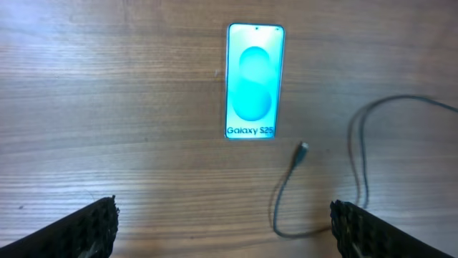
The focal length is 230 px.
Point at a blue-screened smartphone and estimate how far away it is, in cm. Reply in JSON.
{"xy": [255, 39], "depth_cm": 28.5}
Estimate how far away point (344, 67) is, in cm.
32.0
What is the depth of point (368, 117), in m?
0.347
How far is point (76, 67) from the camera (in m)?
0.270
